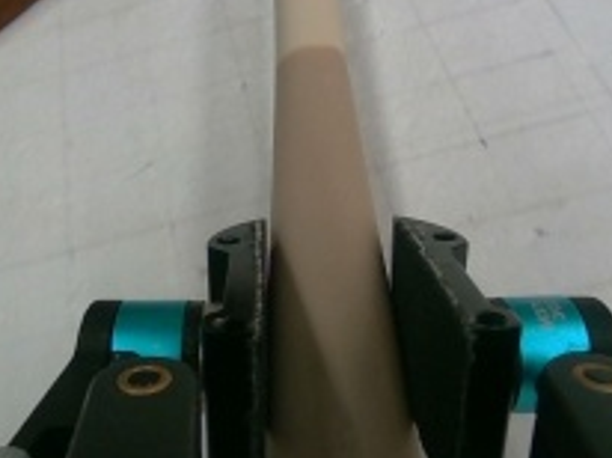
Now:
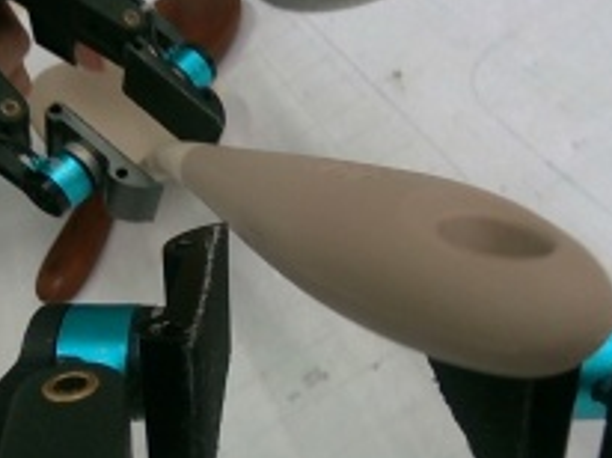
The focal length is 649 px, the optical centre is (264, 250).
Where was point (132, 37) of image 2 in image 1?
out of view
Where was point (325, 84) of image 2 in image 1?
out of view
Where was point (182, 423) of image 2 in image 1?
on the gripper
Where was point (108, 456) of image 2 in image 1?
on the gripper
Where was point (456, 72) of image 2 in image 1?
out of view
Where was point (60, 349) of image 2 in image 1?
on the gripper
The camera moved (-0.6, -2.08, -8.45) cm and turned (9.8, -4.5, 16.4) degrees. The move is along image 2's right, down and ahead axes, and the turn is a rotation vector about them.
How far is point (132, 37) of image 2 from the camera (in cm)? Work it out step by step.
Match in image 1: out of view, so can't triangulate
Depth ≈ 20.2 cm
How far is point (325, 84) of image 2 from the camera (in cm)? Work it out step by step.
Match in image 1: out of view, so can't triangulate
Depth ≈ 30.6 cm
